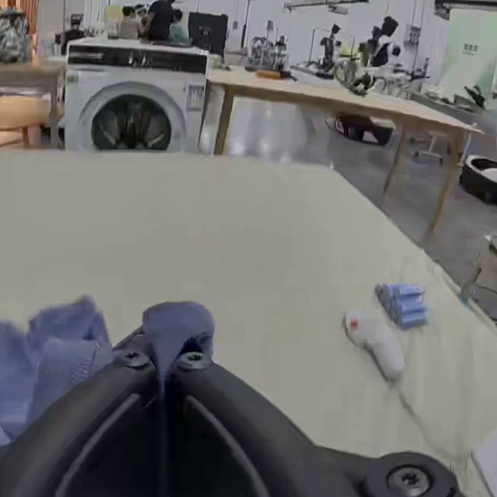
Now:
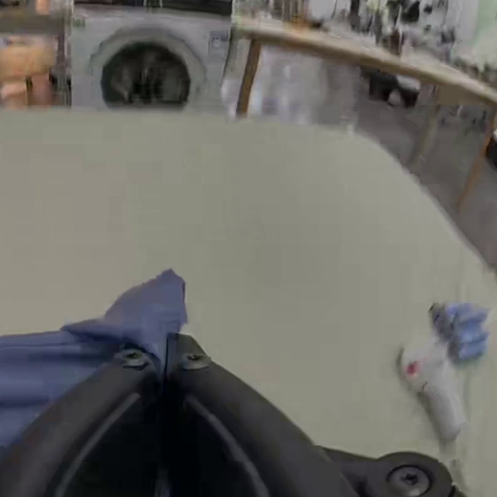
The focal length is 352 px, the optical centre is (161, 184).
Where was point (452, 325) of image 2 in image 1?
[393, 297]
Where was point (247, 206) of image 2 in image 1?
[218, 221]
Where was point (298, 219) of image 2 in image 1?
[260, 230]
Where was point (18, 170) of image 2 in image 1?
[31, 196]
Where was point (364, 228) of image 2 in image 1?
[317, 235]
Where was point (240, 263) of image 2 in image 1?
[212, 259]
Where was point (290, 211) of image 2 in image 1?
[254, 224]
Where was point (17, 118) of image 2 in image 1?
[18, 158]
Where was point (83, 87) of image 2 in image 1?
[75, 135]
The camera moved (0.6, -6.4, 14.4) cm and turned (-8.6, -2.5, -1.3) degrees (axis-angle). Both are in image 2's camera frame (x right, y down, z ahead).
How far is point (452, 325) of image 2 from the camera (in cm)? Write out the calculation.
Same point in image 1: (393, 297)
Lens distortion: too large to triangulate
Estimated depth ≈ 34.0 cm
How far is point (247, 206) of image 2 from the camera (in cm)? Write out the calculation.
Same point in image 1: (218, 221)
Lens distortion: small
With the camera's turn undone = (218, 221) rotated by (8.6, 2.5, 1.3) degrees = (233, 170)
Parallax in y = 170 − 206 = -36 px
Pixels from centre = 170 − 184 = -14 px
Depth = (focal length × move down − pixels from centre × move ahead) ÷ parallax = (352 × (-6.4) − (-14) × 14.4) ÷ (-36) = (-2252.8 − (-201.6)) ÷ (-36) = -2051.2 ÷ (-36) = 57.0 cm
